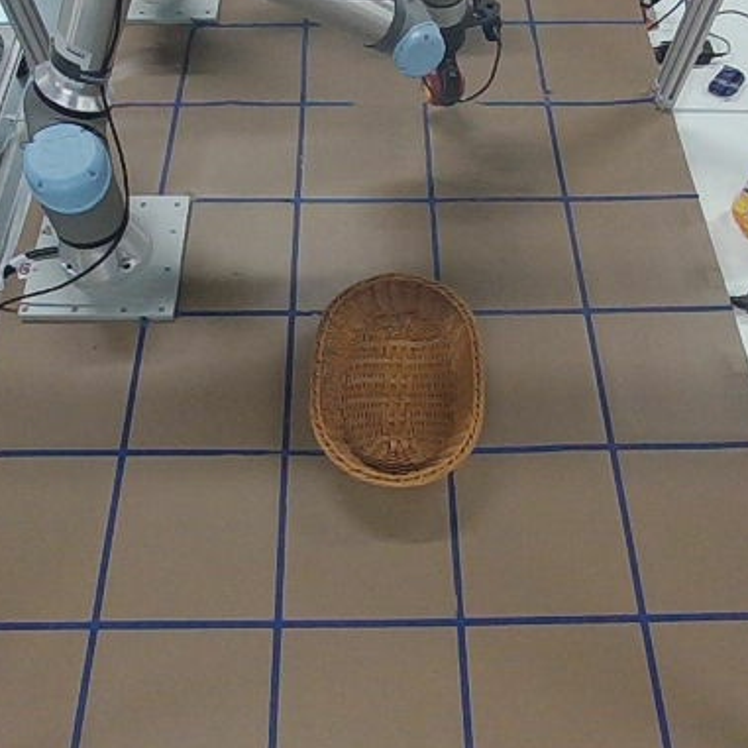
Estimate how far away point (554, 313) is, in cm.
117.7
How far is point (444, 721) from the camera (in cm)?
88.6
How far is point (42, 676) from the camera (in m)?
0.915
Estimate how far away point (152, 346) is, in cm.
115.2
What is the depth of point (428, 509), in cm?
102.0
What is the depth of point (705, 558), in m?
0.978
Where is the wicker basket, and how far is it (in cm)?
(399, 383), 109.2 cm
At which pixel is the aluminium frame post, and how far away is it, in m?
(699, 32), 1.262 m
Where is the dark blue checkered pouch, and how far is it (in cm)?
(727, 81), 152.0 cm
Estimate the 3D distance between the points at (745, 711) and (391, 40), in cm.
98.2
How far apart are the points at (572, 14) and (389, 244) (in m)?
0.737
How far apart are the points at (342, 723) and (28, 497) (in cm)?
53.5
